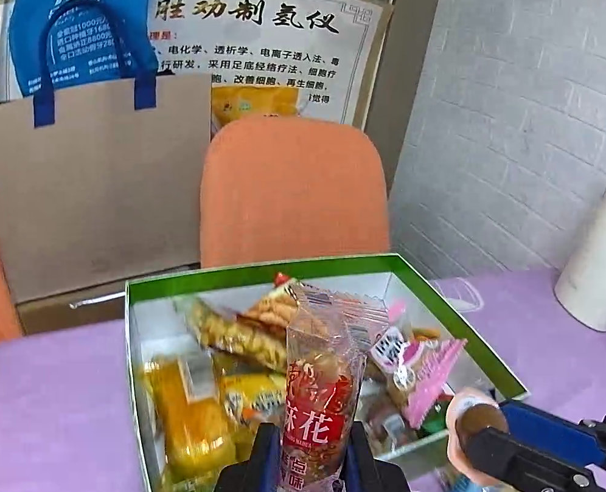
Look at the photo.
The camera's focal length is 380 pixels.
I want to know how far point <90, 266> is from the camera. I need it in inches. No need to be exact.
about 25 in

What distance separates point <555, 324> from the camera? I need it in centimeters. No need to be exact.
about 46 cm

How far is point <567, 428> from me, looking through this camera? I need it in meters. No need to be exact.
about 0.12 m

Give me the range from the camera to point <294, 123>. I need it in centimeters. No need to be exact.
about 64 cm

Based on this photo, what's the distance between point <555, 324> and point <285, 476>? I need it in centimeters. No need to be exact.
about 52 cm

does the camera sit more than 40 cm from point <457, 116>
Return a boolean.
true

